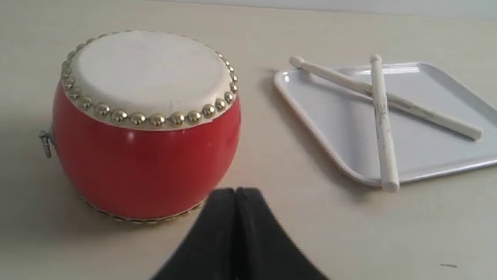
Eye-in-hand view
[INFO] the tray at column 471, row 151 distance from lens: 0.459 m
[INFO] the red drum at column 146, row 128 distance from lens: 0.267 m
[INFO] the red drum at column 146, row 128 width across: 0.130 m
